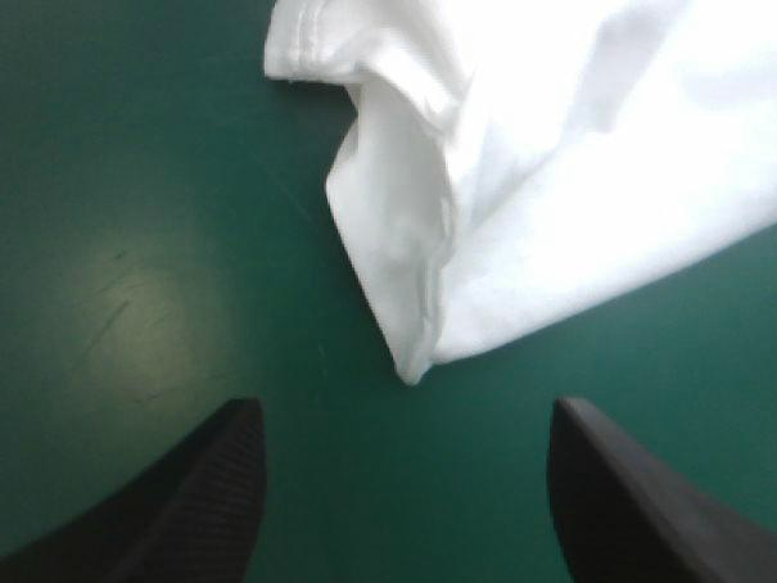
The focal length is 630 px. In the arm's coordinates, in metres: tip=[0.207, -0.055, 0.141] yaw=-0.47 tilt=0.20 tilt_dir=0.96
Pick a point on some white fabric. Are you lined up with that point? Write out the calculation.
White fabric: at (546, 154)
Spot straight below the gripper: (405, 360)
Error right in the picture: about 0.032 m
Error up in the picture: about 0.053 m
Picture right, in the arm's axes = (cos(yaw), sin(yaw)) = (cos(-0.47), sin(-0.47)) = (0.892, -0.453)
Picture up, in the arm's axes = (-sin(yaw), cos(yaw)) = (0.453, 0.892)
Move = error right * picture right + error up * picture up = 0.032 * (0.892, -0.453) + 0.053 * (0.453, 0.892) = (0.053, 0.033) m
Goal = tip + move = (0.207, -0.055) + (0.053, 0.033) = (0.260, -0.022) m
Distance to move = sqrt(0.053^2 + 0.033^2) = 0.062 m
Lined up (within 0.02 m)? 0.062 >= 0.02, so no
